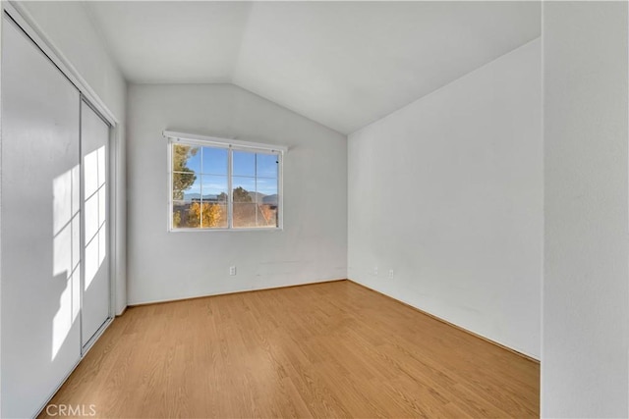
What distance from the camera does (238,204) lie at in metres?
3.55

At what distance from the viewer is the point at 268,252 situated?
12.0 feet

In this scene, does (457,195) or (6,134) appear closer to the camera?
(6,134)

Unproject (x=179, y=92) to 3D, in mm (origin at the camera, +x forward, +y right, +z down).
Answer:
(3189, -1733, -1500)

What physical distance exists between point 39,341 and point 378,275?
3252 mm

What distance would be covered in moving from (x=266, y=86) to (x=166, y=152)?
1.56m

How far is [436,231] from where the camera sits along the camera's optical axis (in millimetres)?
2691

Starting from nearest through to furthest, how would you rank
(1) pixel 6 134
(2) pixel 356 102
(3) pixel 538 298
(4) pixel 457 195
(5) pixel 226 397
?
(1) pixel 6 134
(5) pixel 226 397
(3) pixel 538 298
(4) pixel 457 195
(2) pixel 356 102

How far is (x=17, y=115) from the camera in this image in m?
1.24

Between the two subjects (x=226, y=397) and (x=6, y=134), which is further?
(x=226, y=397)

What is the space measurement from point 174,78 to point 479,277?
3990 millimetres

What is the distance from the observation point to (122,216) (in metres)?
2.79

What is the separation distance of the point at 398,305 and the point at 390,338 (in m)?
0.86

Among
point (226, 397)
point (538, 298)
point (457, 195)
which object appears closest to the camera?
point (226, 397)

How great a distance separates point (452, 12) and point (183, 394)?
317 cm

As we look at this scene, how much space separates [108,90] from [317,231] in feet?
9.80

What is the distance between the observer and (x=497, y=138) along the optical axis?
2.16 metres

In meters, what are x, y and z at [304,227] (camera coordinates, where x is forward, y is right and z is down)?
(3.91, -0.16, 0.28)

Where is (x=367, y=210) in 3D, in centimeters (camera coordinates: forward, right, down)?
(379, 80, 1)

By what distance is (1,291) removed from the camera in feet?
3.71

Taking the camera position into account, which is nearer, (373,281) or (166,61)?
(166,61)

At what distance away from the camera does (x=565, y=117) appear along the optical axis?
674 millimetres

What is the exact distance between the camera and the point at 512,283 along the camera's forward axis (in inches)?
80.6
